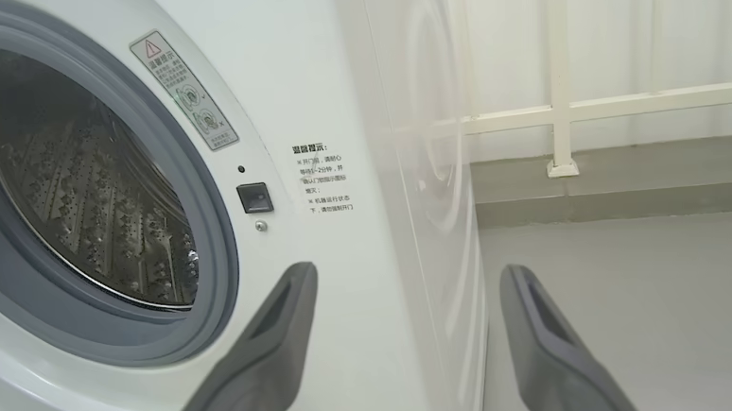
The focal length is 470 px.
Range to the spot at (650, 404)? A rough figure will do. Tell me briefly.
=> Depth: 58 centimetres.
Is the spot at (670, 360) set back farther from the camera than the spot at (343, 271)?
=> Yes
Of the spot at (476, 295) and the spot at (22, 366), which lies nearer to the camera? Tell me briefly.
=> The spot at (22, 366) is closest.
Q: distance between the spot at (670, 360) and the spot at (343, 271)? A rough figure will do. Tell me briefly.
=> About 58 centimetres apart.
